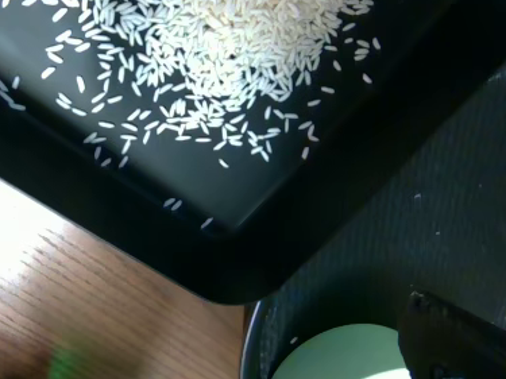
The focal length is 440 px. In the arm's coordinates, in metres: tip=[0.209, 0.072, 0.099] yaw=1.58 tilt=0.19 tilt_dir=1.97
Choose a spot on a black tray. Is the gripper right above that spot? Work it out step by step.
Black tray: at (279, 201)
Where the gripper would land: (152, 146)
Offset right in the image: about 0.061 m
Offset up in the image: about -0.031 m
Image right, in the arm's axes = (cos(yaw), sin(yaw)) = (cos(1.58), sin(1.58)) = (-0.009, 1.000)
Image up, in the arm's axes = (-sin(yaw), cos(yaw)) = (-1.000, -0.009)
Move = offset right * image right + offset up * image up = 0.061 * (-0.009, 1.000) + (-0.031) * (-1.000, -0.009) = (0.030, 0.061) m
New position = tip + move = (0.209, 0.072) + (0.030, 0.061) = (0.239, 0.133) m
Length of the move = sqrt(0.030^2 + 0.061^2) = 0.068 m
Lined up (within 0.02 m)? 0.068 >= 0.02, so no
